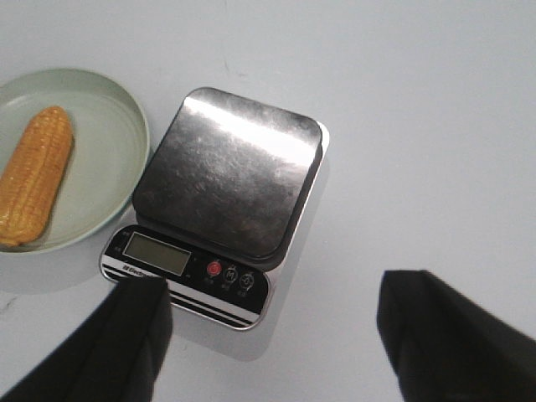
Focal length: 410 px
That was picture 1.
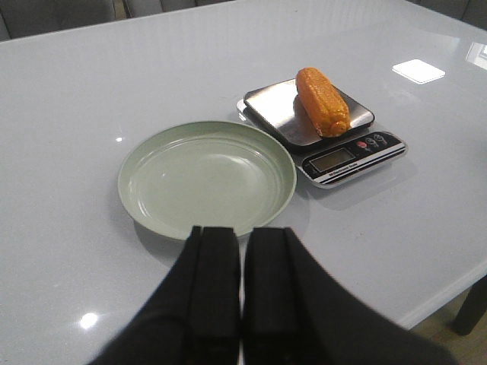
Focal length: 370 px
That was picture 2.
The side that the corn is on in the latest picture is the right.
